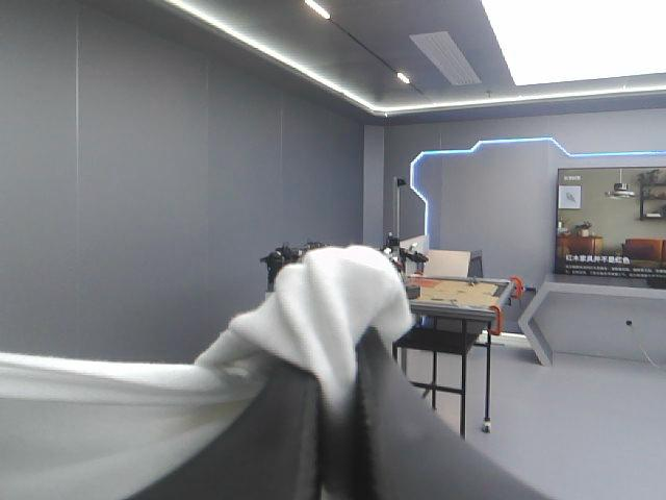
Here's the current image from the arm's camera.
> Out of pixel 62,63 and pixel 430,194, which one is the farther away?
Between pixel 62,63 and pixel 430,194, the greater distance from the camera belongs to pixel 430,194.
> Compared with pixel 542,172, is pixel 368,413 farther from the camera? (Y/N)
N
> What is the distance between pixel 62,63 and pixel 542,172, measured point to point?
The 3D distance between pixel 62,63 and pixel 542,172 comes to 12.9 ft.
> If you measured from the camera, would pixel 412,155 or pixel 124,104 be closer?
Of pixel 412,155 and pixel 124,104, the camera is closer to pixel 124,104.
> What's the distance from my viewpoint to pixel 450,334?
The photo places pixel 450,334 at a depth of 8.8 ft.
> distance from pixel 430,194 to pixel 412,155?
As the crow flies, pixel 430,194 to pixel 412,155 is 1.5 ft.
